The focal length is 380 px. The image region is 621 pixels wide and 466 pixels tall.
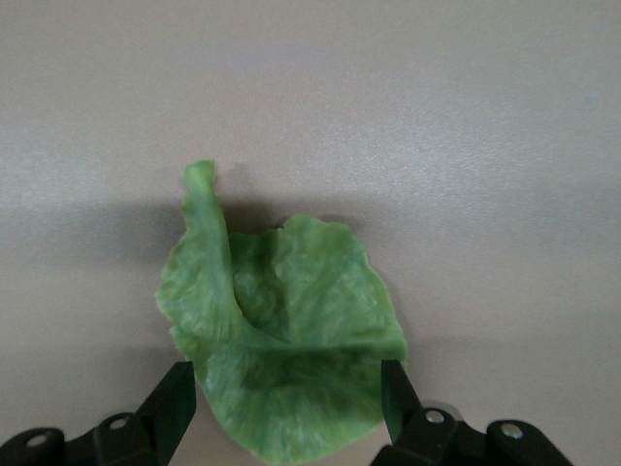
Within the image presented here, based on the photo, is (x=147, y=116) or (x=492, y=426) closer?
(x=492, y=426)

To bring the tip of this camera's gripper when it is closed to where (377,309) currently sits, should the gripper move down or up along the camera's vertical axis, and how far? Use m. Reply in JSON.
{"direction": "up", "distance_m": 0.029}

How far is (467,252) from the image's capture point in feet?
0.55

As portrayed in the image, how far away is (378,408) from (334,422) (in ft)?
0.07

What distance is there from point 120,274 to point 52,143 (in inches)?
2.70

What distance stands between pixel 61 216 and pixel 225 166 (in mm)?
83

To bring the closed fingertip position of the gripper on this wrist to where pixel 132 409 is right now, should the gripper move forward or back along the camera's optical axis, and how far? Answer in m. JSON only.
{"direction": "forward", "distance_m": 0.019}

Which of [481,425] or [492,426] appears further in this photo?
[481,425]

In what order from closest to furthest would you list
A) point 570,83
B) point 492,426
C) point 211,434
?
point 492,426 < point 570,83 < point 211,434

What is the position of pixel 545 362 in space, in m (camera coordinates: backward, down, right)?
(-0.171, 0.059, 0.107)

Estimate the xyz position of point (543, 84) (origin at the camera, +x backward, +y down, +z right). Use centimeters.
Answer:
(-16.1, -6.5, 10.0)

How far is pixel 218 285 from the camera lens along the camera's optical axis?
0.529ft

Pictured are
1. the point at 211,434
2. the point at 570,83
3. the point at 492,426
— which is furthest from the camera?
the point at 211,434

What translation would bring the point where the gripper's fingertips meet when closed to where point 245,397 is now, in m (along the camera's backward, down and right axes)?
(0.000, 0.012, -0.018)

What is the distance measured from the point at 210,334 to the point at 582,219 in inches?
6.76

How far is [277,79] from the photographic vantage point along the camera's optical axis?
16.6 centimetres

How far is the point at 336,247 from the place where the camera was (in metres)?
0.16

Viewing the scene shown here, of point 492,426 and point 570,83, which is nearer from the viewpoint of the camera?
point 492,426

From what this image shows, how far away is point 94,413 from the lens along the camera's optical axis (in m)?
0.18

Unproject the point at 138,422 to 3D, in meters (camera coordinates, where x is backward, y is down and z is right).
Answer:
(-0.110, 0.056, -0.052)

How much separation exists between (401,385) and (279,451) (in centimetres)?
6.9

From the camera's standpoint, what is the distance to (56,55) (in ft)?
0.56

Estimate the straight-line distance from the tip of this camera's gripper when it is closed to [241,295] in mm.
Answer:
39

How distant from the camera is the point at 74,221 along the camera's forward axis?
17.6cm

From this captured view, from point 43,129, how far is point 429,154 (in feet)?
0.58

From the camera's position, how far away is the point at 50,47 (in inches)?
6.67

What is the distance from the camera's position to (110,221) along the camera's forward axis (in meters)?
0.17
